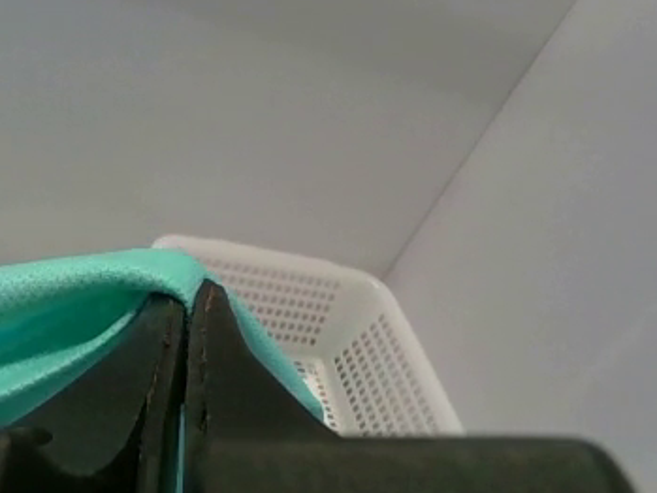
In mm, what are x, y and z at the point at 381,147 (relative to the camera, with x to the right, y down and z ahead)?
(46, -91, 689)

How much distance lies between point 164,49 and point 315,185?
201mm

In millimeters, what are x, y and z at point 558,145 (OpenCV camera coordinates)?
(186, -83, 633)

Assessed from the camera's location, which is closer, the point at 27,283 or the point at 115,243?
the point at 27,283

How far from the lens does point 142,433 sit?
0.250ft

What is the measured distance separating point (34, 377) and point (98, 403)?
0.196 feet

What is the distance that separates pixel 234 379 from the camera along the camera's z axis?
0.095 metres

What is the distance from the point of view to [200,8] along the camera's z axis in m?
0.551

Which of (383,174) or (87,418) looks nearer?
(87,418)

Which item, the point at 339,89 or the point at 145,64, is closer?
the point at 145,64

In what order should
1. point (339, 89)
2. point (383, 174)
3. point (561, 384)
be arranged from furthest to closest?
point (383, 174)
point (339, 89)
point (561, 384)

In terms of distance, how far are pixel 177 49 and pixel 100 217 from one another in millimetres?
177

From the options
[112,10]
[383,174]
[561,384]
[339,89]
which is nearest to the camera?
[112,10]

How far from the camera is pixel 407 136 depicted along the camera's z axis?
689 millimetres

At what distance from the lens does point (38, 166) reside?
1.965ft

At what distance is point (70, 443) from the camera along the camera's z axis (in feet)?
0.233

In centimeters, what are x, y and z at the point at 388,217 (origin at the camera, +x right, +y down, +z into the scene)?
(5.8, -3.0, 75.0)

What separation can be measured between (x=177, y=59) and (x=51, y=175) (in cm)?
15.2

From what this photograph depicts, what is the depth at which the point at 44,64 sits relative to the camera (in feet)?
1.779

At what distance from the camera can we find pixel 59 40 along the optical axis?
0.534 metres

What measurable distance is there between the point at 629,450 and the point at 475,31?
0.344 metres

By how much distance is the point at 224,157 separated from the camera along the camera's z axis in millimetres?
648

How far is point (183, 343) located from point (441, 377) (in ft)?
2.021
